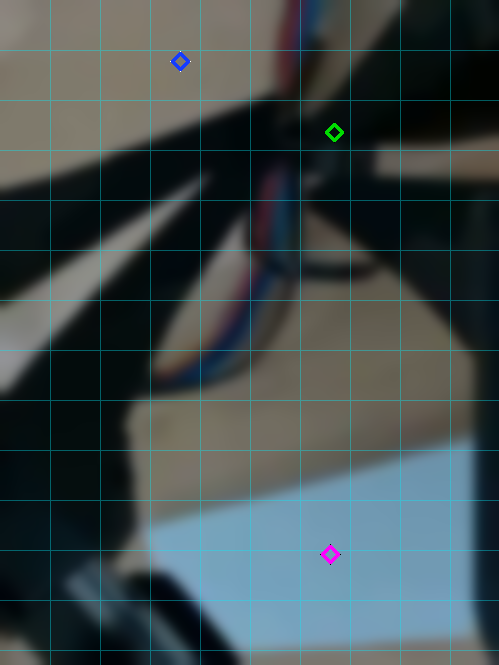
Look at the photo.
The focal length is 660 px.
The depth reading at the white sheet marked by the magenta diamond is 0.23 m.
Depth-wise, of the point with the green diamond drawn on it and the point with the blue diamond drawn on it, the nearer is the point with the green diamond drawn on it.
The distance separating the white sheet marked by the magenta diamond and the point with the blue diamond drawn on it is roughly 0.17 m.
